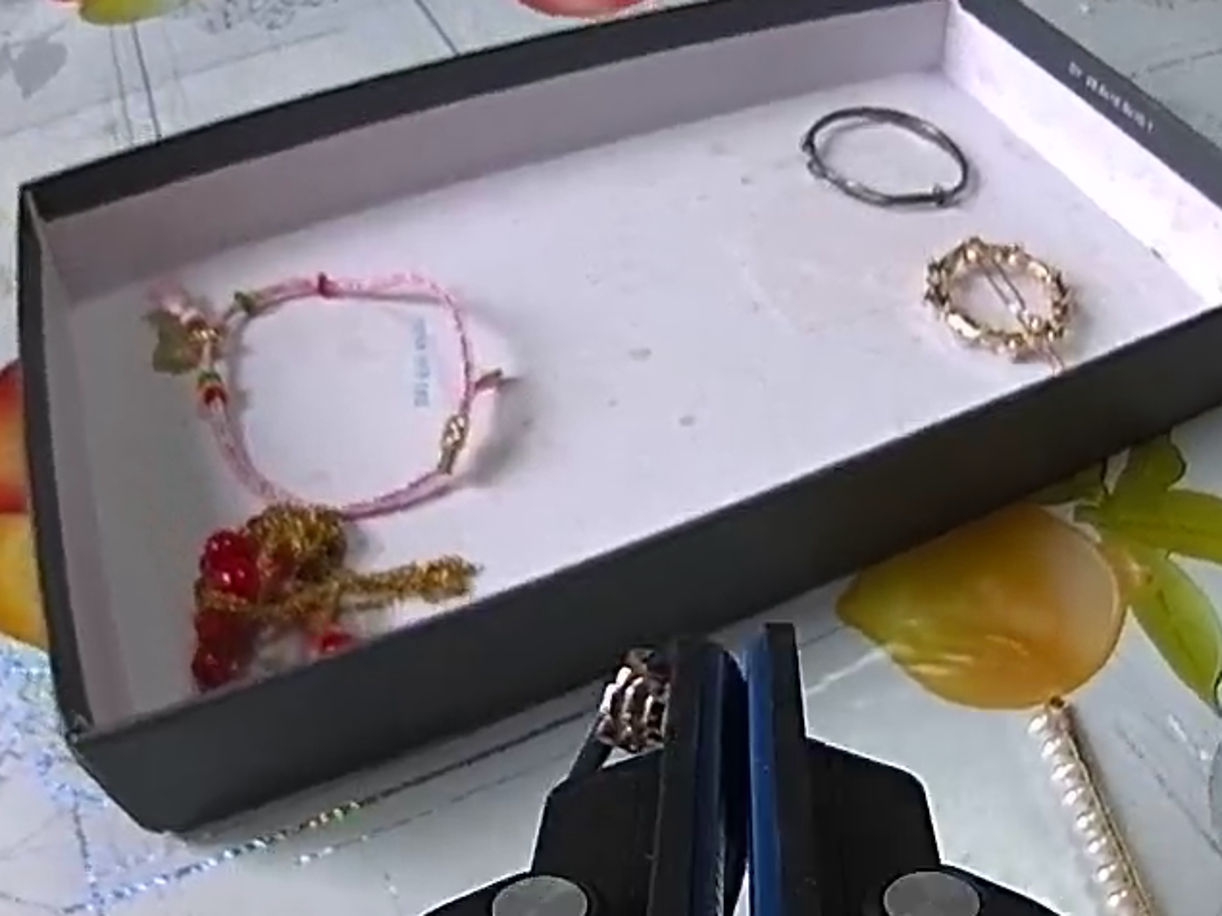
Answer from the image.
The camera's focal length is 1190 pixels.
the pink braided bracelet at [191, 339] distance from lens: 27.2 centimetres.
